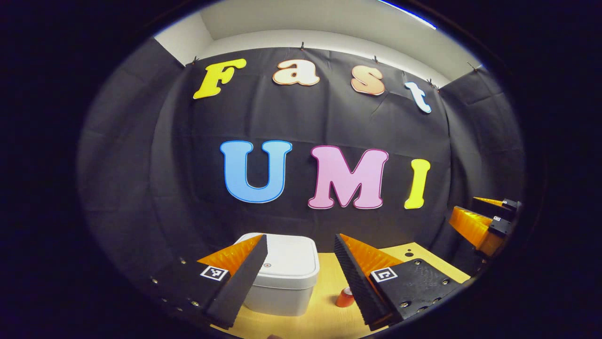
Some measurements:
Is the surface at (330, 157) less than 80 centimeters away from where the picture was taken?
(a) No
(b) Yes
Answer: b
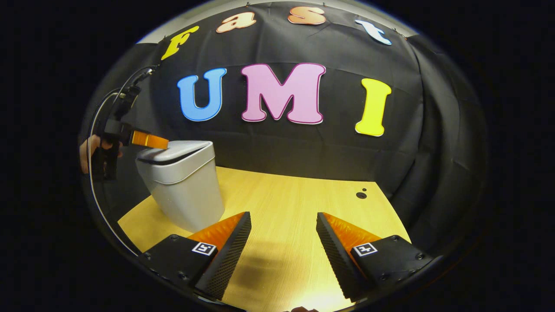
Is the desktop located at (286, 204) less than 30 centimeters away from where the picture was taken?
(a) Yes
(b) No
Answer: b
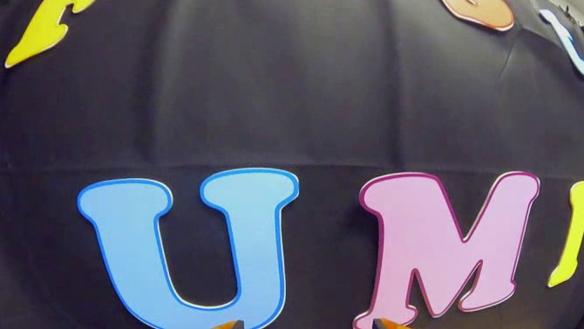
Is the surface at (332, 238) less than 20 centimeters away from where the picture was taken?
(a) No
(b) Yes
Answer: a
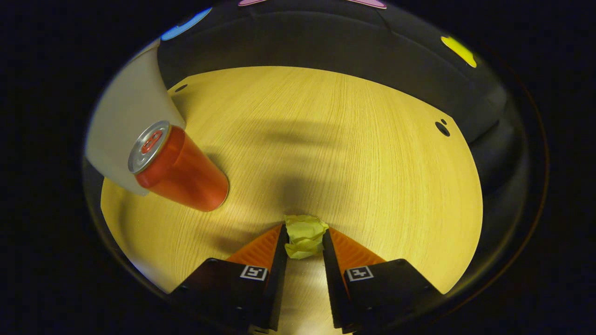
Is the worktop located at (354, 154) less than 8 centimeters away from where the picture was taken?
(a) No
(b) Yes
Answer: a
